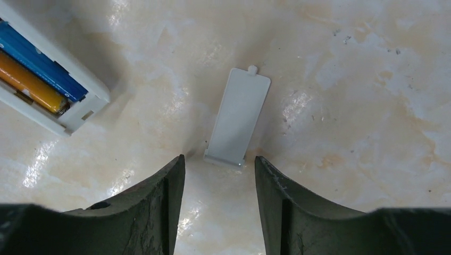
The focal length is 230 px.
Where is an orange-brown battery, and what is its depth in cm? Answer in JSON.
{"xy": [16, 74], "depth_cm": 11.5}
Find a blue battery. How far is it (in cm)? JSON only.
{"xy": [16, 46], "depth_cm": 11.1}
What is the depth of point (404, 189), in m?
0.152
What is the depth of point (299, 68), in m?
0.129
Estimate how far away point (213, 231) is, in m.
0.176
